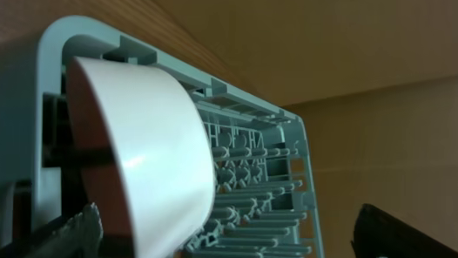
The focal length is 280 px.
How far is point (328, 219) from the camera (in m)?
0.65
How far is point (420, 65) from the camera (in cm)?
54.7
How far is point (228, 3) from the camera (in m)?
0.36
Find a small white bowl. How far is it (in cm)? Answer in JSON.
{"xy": [135, 116], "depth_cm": 10.8}
